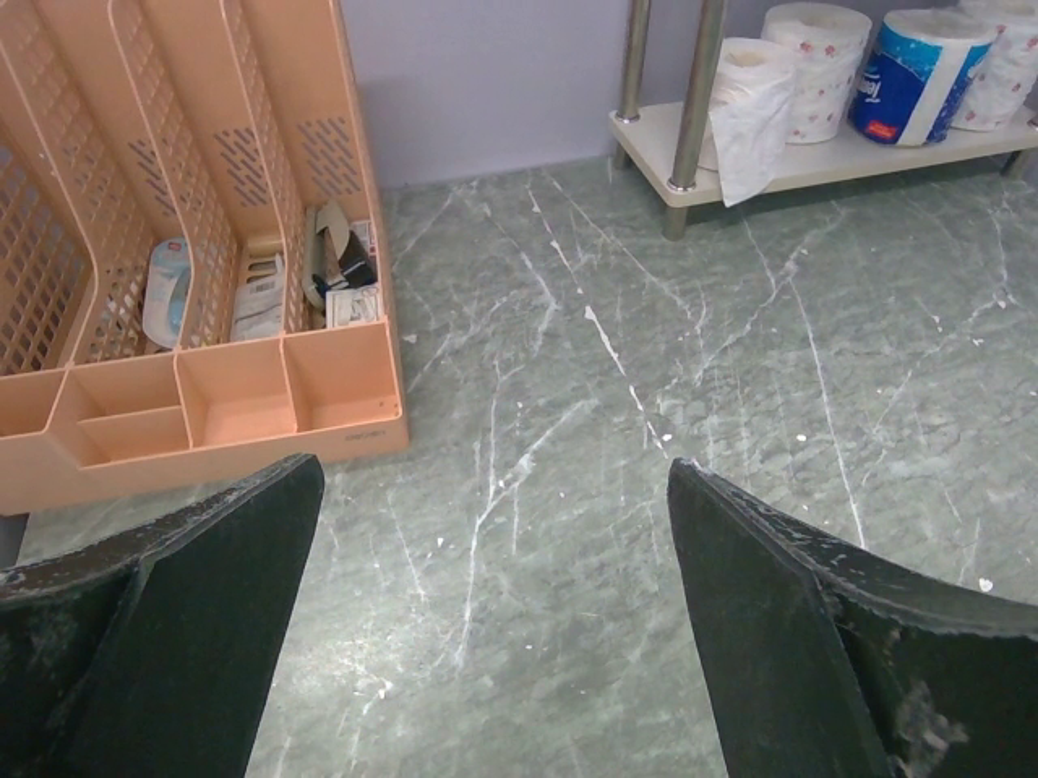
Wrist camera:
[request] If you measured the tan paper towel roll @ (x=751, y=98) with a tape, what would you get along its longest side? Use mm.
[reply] 166 millimetres
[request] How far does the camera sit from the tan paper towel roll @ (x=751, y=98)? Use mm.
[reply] 608 millimetres
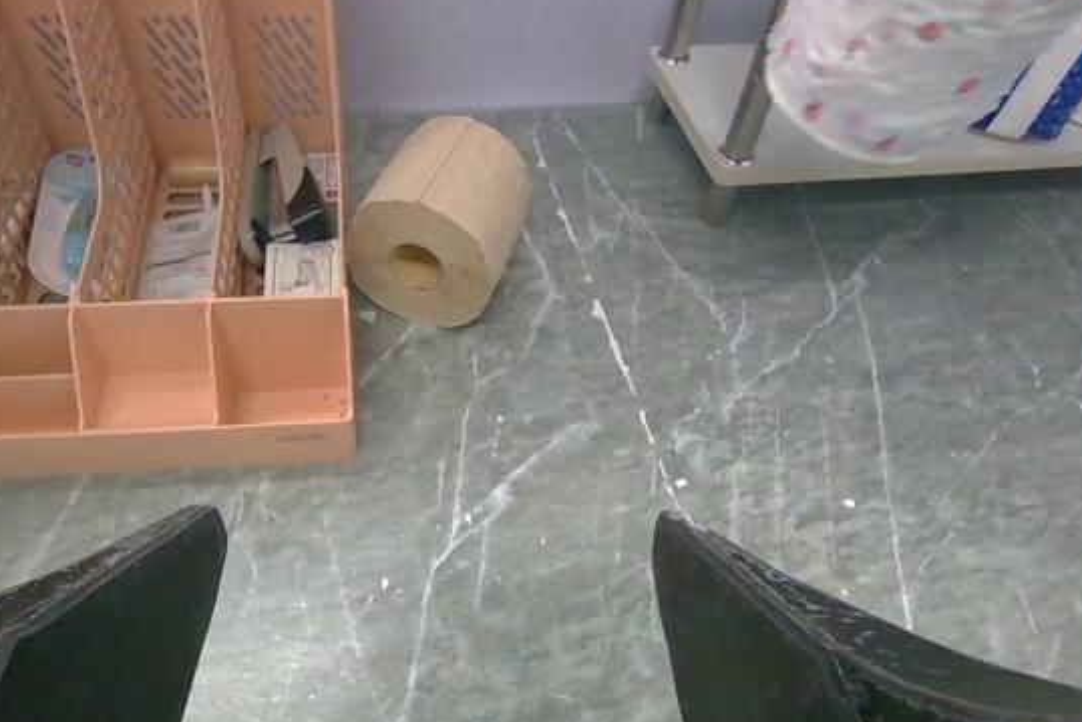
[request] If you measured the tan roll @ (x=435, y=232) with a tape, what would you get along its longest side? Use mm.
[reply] 149 millimetres
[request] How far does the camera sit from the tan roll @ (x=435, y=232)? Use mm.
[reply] 526 millimetres
